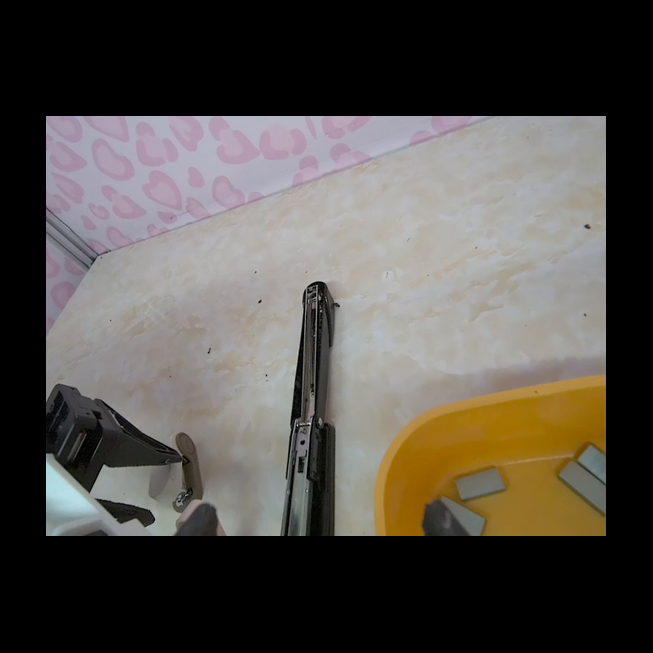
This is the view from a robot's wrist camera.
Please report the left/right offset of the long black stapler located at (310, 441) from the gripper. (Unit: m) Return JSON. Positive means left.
{"left_m": 0.002}
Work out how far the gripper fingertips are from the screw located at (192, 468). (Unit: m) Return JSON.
{"estimate_m": 0.270}
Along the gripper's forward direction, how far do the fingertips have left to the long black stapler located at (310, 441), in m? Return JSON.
{"estimate_m": 0.137}
